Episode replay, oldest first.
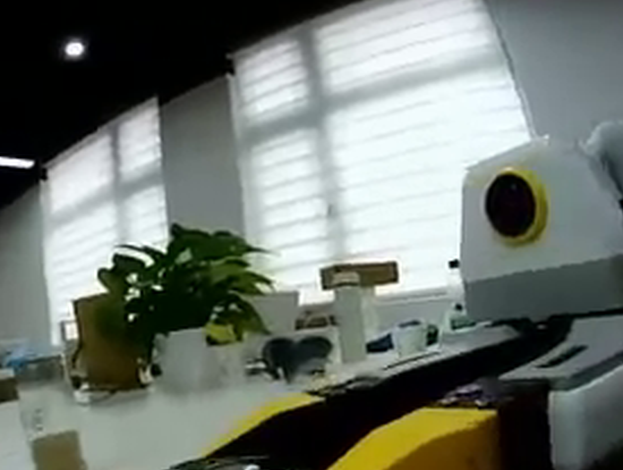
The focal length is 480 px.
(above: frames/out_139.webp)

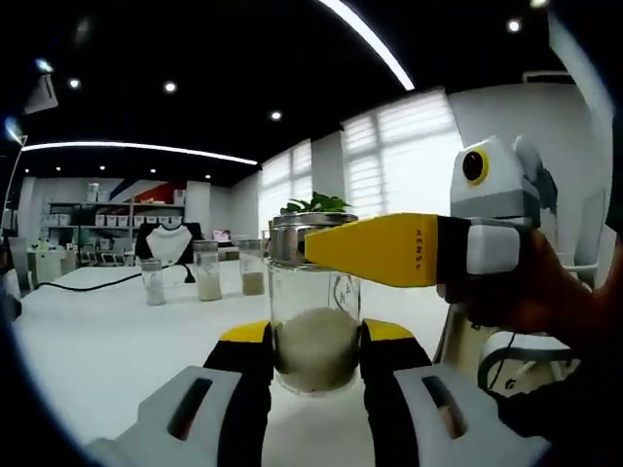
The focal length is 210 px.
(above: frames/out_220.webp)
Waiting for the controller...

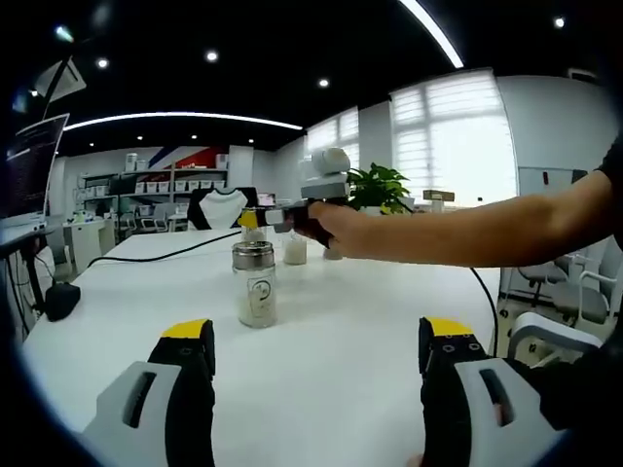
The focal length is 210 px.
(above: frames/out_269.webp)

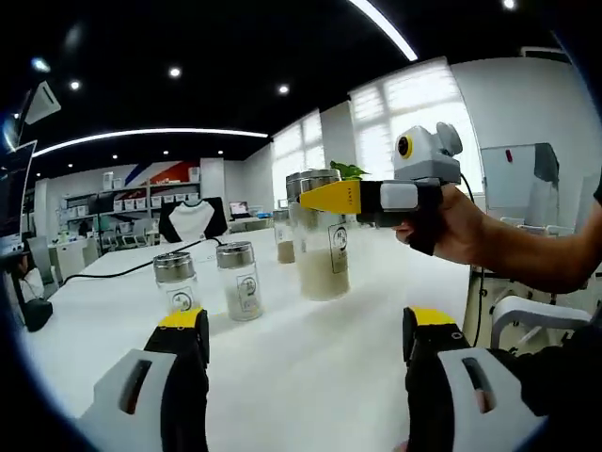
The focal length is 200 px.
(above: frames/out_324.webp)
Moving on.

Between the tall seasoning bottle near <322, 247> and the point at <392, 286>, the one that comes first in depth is the tall seasoning bottle near <322, 247>.
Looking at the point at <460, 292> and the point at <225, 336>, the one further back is the point at <460, 292>.
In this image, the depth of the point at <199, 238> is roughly 1.07 m.
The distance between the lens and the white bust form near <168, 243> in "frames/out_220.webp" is 0.98 m.
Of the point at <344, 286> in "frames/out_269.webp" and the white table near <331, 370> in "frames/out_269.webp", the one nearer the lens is the white table near <331, 370> in "frames/out_269.webp".
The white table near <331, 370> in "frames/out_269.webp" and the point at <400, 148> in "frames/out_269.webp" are 2.90 m apart.
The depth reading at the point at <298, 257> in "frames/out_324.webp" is 0.19 m.
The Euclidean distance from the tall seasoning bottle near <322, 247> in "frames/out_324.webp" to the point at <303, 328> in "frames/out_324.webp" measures 0.09 m.
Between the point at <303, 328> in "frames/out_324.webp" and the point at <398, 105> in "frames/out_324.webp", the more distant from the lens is the point at <398, 105> in "frames/out_324.webp".
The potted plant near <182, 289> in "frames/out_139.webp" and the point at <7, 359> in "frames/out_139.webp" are 2.78 m apart.
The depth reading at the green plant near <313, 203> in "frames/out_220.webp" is 1.05 m.
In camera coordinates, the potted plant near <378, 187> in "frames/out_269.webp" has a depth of 0.95 m.
